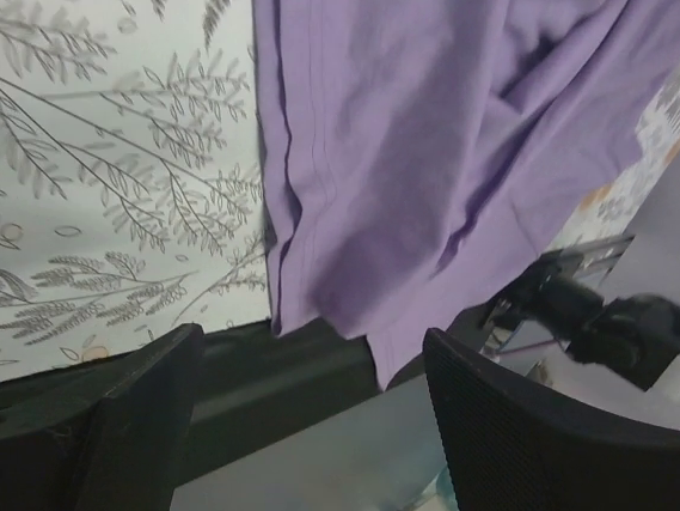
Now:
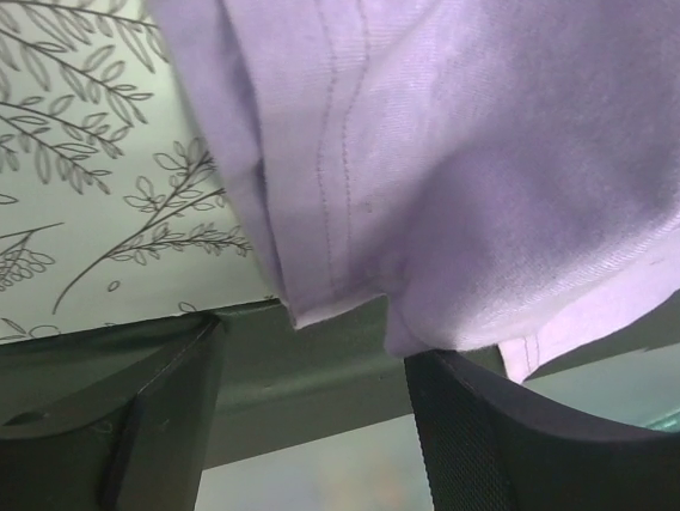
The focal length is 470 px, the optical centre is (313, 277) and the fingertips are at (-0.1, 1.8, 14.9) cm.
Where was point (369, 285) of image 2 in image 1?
[316, 307]
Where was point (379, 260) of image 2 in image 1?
[324, 289]
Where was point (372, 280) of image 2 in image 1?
[317, 304]
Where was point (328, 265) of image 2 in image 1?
[299, 295]
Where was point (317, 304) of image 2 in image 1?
[291, 320]
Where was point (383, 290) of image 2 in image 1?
[322, 310]
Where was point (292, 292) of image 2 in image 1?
[282, 311]
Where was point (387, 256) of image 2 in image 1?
[329, 287]
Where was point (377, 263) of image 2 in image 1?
[323, 291]
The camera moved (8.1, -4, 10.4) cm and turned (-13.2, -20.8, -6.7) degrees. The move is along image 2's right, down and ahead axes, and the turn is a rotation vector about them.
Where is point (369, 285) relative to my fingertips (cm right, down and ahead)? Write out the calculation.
In image 1: (316, 307)
Lens distortion: small
With the camera's turn undone = (316, 307) rotated by (13.2, 20.8, 6.7) degrees = (499, 206)
Parallax in x = 499 - 369 = 130 px
Pixels from centre = 499 - 313 = 186 px
Depth = (focal length · move right - pixels from centre · move ahead) / parallax = (470 · 8.1 - 186 · 10.4) / 130 = (3807 - 1934.4) / 130 = 1872.6 / 130 = 14.4 cm
Right of the camera = (x - centre x) · depth / focal length = (369 - 313) · 14.4 / 470 = 1.7 cm
Down from the camera = (y - centre y) · depth / focal length = (285 - 277) · 14.4 / 470 = 0.2 cm
From the fingertips = (right, down, depth) - fingertips = (1.7, 0.2, 14.4) - (-0.1, 1.8, 14.9) = (1.8, -1.6, -0.5) cm
Would the fingertips close on that exact spot? maybe
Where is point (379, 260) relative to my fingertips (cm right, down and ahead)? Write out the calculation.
In image 1: (324, 289)
Lens distortion: small
With the camera's turn undone = (324, 289) rotated by (13.2, 20.8, 6.7) degrees = (512, 187)
Parallax in x = 512 - 379 = 133 px
Pixels from centre = 512 - 313 = 199 px
Depth = (focal length · move right - pixels from centre · move ahead) / parallax = (470 · 8.1 - 199 · 10.4) / 133 = (3807 - 2069.6) / 133 = 1737.4 / 133 = 13.1 cm
Right of the camera = (x - centre x) · depth / focal length = (379 - 313) · 13.1 / 470 = 1.8 cm
Down from the camera = (y - centre y) · depth / focal length = (260 - 277) · 13.1 / 470 = -0.5 cm
From the fingertips = (right, down, depth) - fingertips = (1.8, -0.5, 13.1) - (-0.1, 1.8, 14.9) = (1.9, -2.3, -1.8) cm
Would the fingertips close on that exact spot? no
